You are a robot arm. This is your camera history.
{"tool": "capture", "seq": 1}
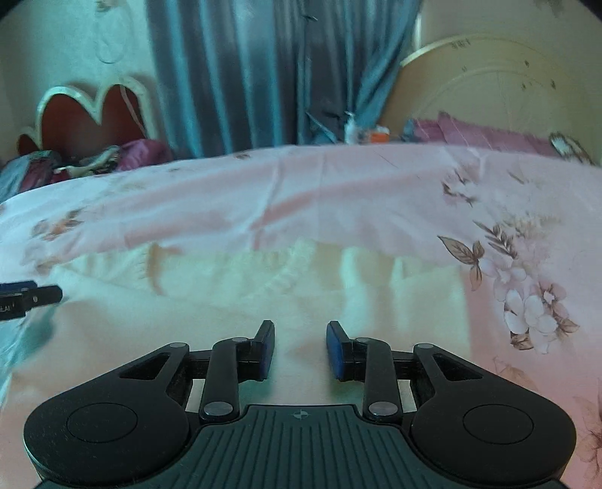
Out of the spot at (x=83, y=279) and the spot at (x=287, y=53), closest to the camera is the spot at (x=83, y=279).
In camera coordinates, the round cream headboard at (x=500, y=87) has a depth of one hundred six centimetres.
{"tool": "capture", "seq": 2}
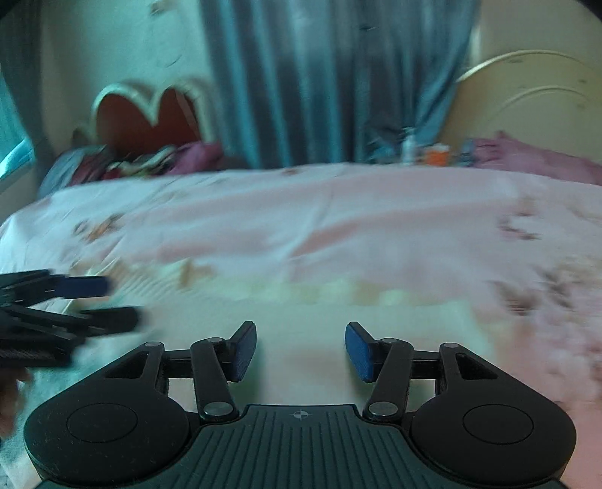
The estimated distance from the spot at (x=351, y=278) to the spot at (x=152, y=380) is nineteen centimetres.
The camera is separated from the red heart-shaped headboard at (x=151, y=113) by one hundred forty-three centimetres.
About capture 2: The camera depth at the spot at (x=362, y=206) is thirty centimetres.
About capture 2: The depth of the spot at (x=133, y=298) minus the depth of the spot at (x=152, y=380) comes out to eighteen centimetres.
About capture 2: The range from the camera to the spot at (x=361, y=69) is one hundred seven centimetres.
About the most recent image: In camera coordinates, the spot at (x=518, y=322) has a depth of seventeen centimetres.
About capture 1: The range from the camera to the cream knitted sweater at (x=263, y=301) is twenty-one centimetres.
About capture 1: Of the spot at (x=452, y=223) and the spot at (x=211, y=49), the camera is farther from the spot at (x=211, y=49).
